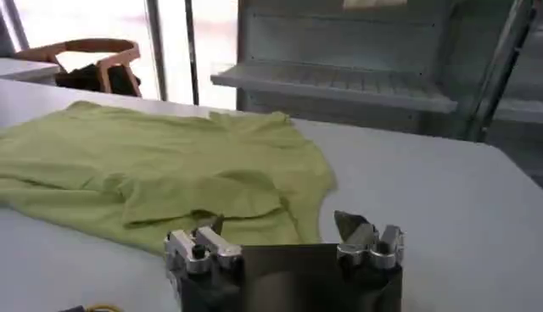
Prompt: in the picture how much farther away the point at (41, 78) is than the point at (229, 230)
Response: 60.1 cm

Prompt: Tell me the distance from the camera to the point at (255, 52).
Response: 139.1 cm

Prompt: nearer the camera? the point at (285, 154) or the point at (528, 251)
Response: the point at (528, 251)

Prompt: Let me know the depth of the point at (394, 123).
Response: 132.0 cm

Prompt: Distance of the point at (285, 154) relative to the point at (171, 168)?
Response: 15.8 cm

